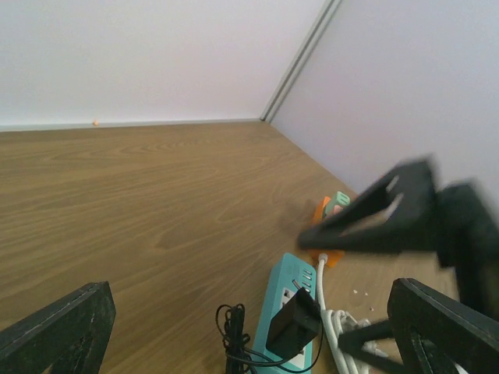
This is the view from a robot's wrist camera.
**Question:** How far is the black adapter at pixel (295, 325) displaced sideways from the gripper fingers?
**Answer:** 1.5 in right.

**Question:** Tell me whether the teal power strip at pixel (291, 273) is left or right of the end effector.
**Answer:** Right.

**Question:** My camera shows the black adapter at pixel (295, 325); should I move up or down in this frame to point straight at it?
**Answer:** Down.

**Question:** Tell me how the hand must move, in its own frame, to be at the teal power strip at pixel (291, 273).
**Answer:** 2.0 in right, 7.0 in down, 8.7 in forward.

